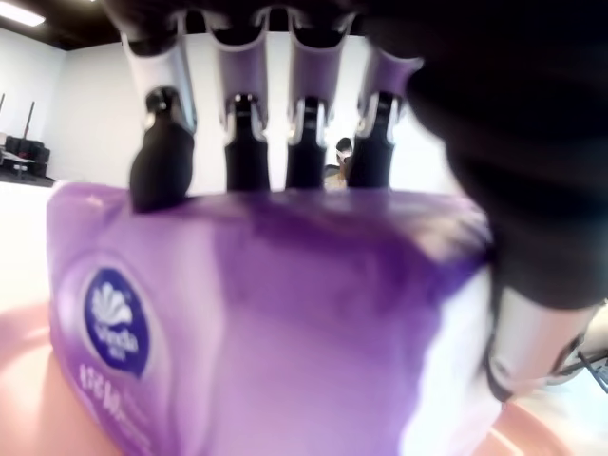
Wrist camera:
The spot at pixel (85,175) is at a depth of three hundred twenty-eight centimetres.
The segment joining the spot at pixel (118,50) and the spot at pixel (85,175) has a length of one hundred twenty-five centimetres.
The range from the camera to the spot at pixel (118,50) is three hundred eighteen centimetres.
